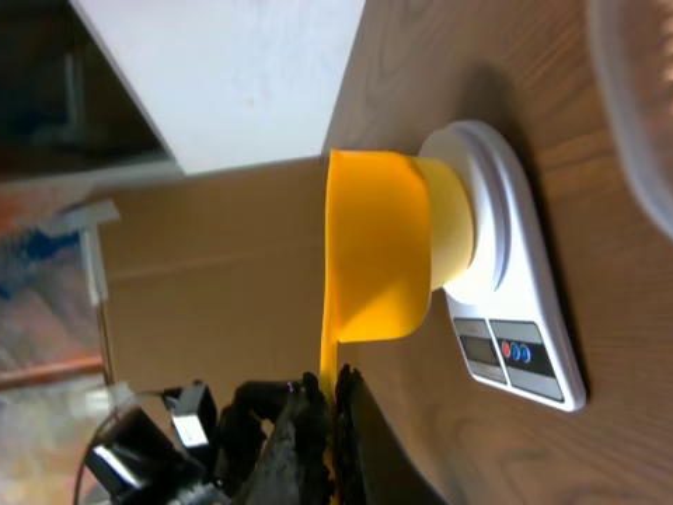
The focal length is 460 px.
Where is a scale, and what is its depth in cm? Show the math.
Pixel: (499, 295)
Endpoints: (455, 124), (530, 399)
Span in the image = sqrt((530 - 455)^2 + (399 - 124)^2) = 285 px
Actual span: about 21.3 cm
Distance from the camera = focal length * actual span / span in the image = 460 * 21.3 / 285 = 34.4 cm
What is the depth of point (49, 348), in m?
1.069
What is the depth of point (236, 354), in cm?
110.1
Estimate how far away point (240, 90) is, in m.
0.783
